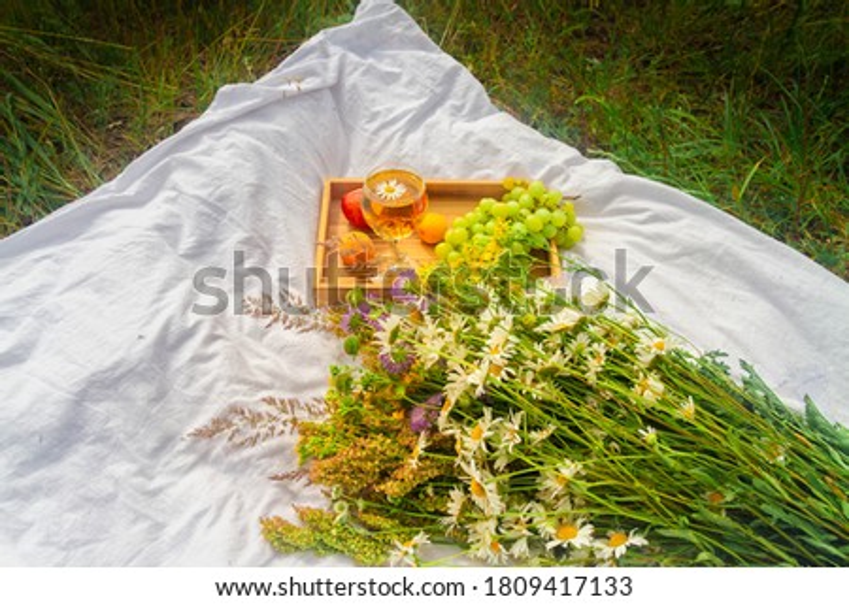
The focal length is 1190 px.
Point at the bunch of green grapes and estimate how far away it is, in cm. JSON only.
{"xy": [512, 225], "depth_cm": 149.3}
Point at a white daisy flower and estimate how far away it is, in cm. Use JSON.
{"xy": [617, 543], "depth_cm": 114.9}
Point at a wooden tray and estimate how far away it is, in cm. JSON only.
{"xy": [410, 247], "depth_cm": 155.8}
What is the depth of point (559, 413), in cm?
118.2
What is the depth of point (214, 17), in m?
2.018
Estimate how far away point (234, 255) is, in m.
1.517
